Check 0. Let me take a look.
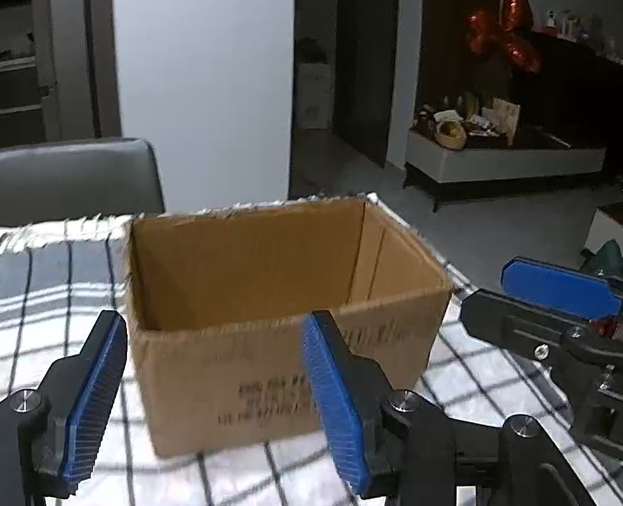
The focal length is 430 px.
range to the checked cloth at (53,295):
0.5 meters
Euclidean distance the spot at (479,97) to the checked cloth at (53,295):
2.7 meters
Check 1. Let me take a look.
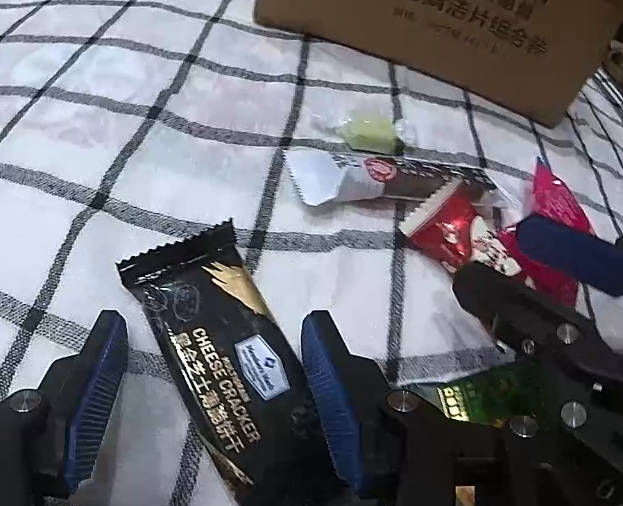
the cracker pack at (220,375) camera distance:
0.1 meters
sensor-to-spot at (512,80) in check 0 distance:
2.5 meters
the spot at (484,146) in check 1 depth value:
0.2 meters
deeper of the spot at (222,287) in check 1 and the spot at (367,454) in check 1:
the spot at (222,287) in check 1
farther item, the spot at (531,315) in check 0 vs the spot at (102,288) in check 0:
the spot at (102,288) in check 0
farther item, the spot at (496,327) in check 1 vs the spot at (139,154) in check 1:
the spot at (139,154) in check 1
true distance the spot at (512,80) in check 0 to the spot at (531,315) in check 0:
2.9 meters
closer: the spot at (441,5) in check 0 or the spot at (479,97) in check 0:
the spot at (441,5) in check 0
